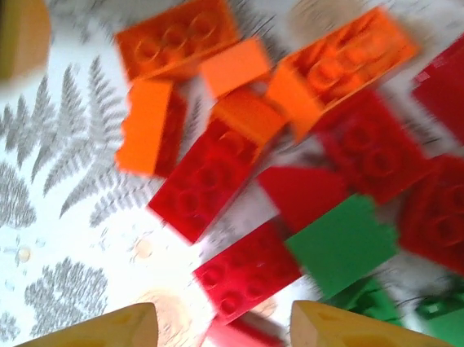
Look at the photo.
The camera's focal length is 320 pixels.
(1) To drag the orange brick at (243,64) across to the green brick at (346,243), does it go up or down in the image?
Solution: down
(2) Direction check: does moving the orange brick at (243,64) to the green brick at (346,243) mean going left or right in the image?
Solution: right
